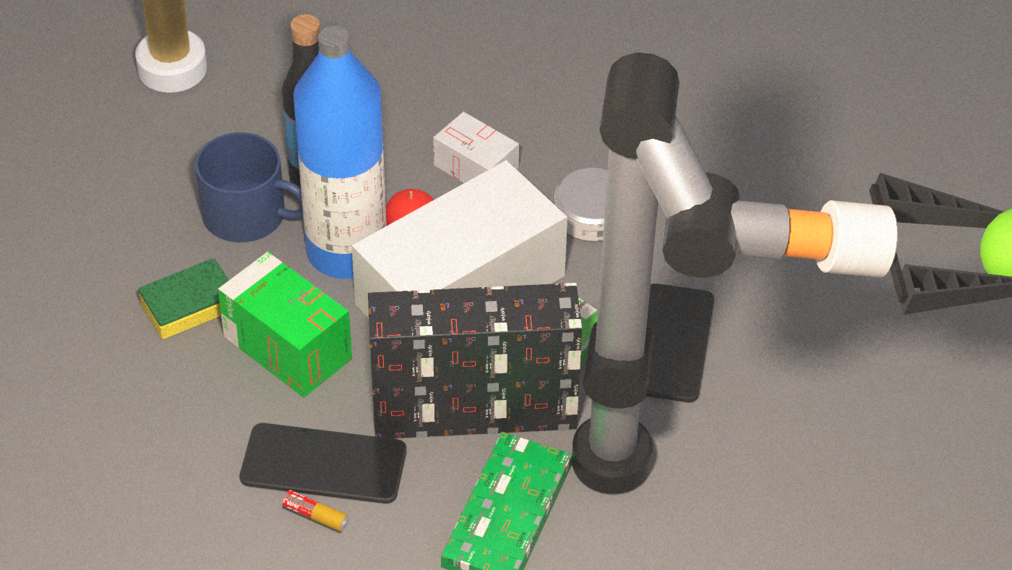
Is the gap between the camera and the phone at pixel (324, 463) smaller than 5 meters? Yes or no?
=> Yes.
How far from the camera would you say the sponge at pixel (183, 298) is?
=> About 2.44 meters.
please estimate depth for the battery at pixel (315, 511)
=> About 2.27 meters.
